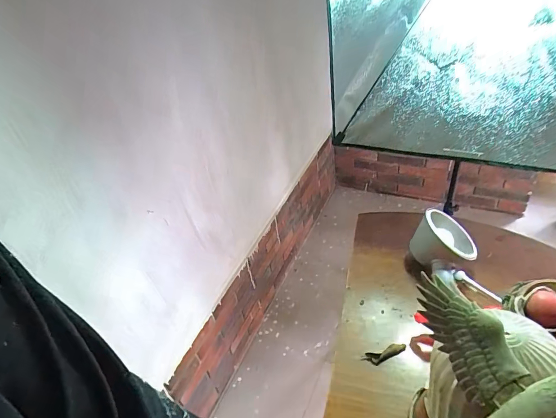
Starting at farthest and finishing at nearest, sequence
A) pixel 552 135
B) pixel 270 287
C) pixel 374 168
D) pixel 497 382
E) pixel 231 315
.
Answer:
pixel 374 168
pixel 270 287
pixel 231 315
pixel 552 135
pixel 497 382

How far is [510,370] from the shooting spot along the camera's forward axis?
0.339 m

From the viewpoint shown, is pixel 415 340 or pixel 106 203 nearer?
pixel 415 340

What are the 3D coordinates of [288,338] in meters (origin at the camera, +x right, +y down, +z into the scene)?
(0.041, 0.523, 1.447)

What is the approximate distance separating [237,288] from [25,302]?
3.530 ft

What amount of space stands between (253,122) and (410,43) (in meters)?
0.493

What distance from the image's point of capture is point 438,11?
689 mm

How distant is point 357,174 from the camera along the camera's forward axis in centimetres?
195.3

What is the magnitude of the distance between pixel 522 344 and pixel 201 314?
90.1cm

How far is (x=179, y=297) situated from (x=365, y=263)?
0.538 metres

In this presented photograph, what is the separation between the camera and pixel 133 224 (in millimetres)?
837

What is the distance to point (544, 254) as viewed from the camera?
0.731m

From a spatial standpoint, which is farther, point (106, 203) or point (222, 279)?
point (222, 279)

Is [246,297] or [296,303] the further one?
[296,303]

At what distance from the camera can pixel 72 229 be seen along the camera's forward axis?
718 millimetres

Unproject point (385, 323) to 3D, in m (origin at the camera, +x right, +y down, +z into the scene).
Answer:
(0.210, 0.224, 0.700)

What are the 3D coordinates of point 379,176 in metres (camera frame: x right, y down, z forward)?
(0.542, -0.174, 1.912)

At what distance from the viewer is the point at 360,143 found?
730mm

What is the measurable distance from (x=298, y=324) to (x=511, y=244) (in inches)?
35.45

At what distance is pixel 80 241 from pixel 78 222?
1.59 inches

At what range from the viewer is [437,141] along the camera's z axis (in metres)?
0.682

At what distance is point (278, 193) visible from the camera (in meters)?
1.444

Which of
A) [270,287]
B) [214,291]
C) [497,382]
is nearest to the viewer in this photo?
[497,382]
